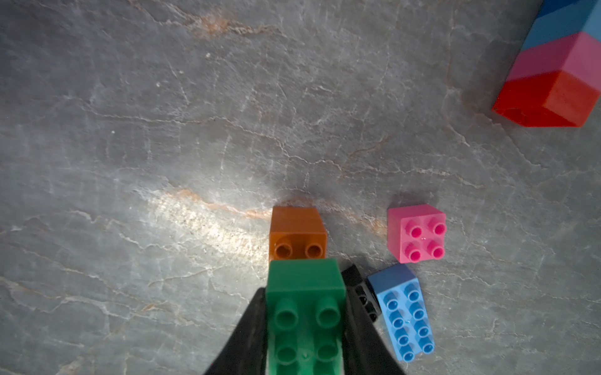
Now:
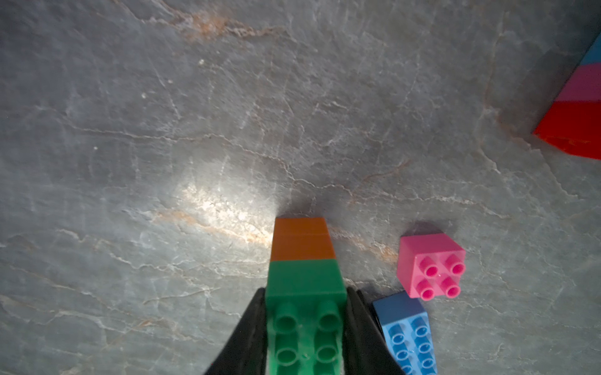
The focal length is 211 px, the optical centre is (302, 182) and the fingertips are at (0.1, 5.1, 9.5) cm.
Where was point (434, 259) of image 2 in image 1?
[418, 222]
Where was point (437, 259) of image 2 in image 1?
[421, 222]
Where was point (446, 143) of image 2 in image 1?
[419, 120]
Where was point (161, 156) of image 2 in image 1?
[171, 138]
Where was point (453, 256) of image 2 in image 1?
[435, 218]
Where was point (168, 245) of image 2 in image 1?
[174, 224]
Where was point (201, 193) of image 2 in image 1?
[206, 171]
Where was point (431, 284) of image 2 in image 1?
[417, 247]
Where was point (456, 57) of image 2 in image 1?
[419, 46]
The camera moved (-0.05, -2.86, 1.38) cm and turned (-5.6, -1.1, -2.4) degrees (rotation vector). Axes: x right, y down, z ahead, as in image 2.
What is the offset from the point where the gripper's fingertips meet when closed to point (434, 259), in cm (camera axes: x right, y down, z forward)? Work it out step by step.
Same point in image 1: (418, 222)
Lens distortion: small
Without the rotation = (418, 222) rotated by (5.6, 1.1, 2.4) degrees = (420, 206)
Parallax in y = 206 - 259 = -53 px
Pixels from centre = 206 - 182 = 24 px
Depth = (focal length * move down - pixels from centre * move ahead) / parallax = (211 * (-2.86) - 24 * 1.38) / (-53) = (-603.46 - 33.12) / (-53) = -636.58 / (-53) = 12.0 cm
Right of the camera: about 7.6 cm
Down from the camera: about 4.1 cm
From the fingertips = (right, down, depth) - fingertips = (7.6, 4.1, 12.0) - (0.1, 5.1, 9.5) = (7.5, -1.0, 2.5) cm
Between the fingers? no
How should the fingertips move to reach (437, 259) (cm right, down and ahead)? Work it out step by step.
Same point in image 1: (421, 222)
Lens distortion: small
Without the rotation = (421, 222) rotated by (5.6, 1.1, 2.4) degrees = (423, 206)
Parallax in y = 206 - 259 = -53 px
Pixels from centre = 206 - 182 = 24 px
Depth = (focal length * move down - pixels from centre * move ahead) / parallax = (211 * (-2.86) - 24 * 1.38) / (-53) = (-603.46 - 33.12) / (-53) = -636.58 / (-53) = 12.0 cm
Right of the camera: about 7.7 cm
Down from the camera: about 4.1 cm
From the fingertips = (right, down, depth) - fingertips = (7.7, 4.1, 12.0) - (0.1, 5.1, 9.5) = (7.6, -1.0, 2.5) cm
Between the fingers? no
